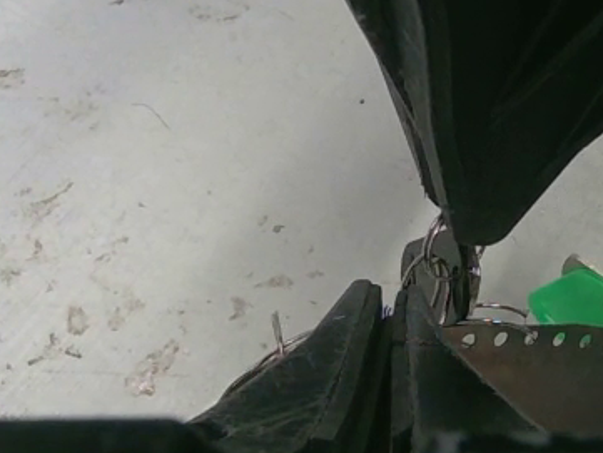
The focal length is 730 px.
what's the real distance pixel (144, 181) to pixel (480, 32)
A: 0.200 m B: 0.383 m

A

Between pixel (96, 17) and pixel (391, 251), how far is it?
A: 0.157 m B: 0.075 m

A

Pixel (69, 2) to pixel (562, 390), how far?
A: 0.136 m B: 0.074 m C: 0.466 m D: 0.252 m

D

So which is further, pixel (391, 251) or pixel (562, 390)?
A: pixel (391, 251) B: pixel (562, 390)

A

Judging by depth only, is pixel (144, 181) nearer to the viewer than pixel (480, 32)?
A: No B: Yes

A

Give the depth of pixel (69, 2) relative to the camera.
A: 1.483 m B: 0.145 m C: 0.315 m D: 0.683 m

C

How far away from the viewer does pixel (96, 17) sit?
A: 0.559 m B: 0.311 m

B

